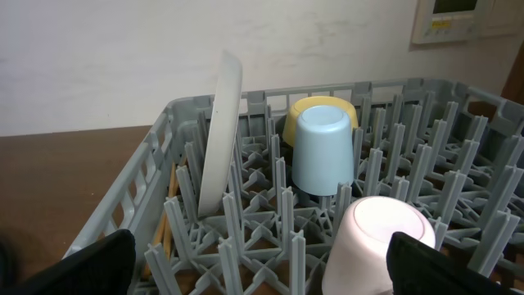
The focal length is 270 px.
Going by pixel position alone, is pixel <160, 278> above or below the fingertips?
Pixel <160, 278> appears below the fingertips in the frame.
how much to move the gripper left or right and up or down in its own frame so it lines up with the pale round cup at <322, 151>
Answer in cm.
Shift 6.5 cm to the right and 4.9 cm down.
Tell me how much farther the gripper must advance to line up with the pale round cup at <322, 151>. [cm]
Approx. 18.0 cm.
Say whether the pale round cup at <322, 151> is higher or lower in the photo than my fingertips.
The pale round cup at <322, 151> is higher in the photo.
